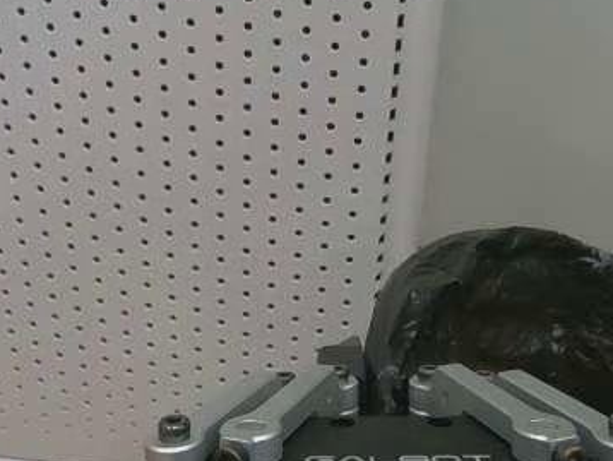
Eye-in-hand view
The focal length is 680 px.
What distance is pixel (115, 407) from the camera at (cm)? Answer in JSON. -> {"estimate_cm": 49.9}
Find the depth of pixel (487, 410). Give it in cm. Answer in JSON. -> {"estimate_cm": 16.9}
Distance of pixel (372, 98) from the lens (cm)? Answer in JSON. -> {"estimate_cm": 38.7}
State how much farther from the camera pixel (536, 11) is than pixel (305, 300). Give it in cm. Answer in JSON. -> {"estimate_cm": 39.7}
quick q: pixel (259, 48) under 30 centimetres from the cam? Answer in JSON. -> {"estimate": false}
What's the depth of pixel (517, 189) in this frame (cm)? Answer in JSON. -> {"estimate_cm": 94.4}
